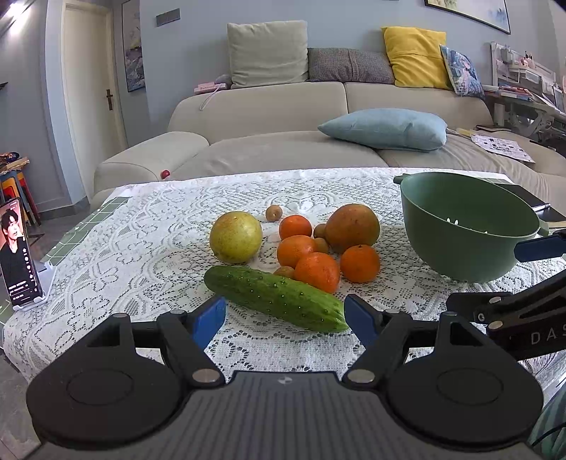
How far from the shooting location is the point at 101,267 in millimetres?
347

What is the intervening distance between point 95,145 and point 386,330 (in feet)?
9.721

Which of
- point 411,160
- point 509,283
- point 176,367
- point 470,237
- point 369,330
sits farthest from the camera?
point 411,160

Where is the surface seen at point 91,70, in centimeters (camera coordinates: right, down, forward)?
(-198.9, -171.0, 175.8)

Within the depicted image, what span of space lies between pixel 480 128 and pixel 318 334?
1.624 meters

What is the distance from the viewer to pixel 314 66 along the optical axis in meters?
1.241

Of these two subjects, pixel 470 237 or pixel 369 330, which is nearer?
pixel 369 330

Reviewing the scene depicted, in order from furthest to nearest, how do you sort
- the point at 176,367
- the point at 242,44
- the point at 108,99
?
the point at 108,99, the point at 242,44, the point at 176,367

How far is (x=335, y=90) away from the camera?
1236 millimetres

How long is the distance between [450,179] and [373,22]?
4.823 ft

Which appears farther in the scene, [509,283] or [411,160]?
[411,160]

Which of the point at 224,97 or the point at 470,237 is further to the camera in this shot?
the point at 224,97

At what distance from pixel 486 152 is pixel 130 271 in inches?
46.61

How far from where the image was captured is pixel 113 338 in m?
0.073

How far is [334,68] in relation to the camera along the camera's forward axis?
3.994 ft

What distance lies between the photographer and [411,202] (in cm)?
25.9

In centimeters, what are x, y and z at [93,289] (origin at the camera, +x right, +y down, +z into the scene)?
(-27.1, 7.5, 29.9)

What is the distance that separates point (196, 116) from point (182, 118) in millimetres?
87

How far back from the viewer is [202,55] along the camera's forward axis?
128.4 centimetres

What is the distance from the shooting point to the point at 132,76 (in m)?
2.113

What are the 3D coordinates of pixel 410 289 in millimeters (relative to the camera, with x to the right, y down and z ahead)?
(138, 58, 264)

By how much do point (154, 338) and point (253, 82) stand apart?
1486 millimetres

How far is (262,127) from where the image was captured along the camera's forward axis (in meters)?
1.282
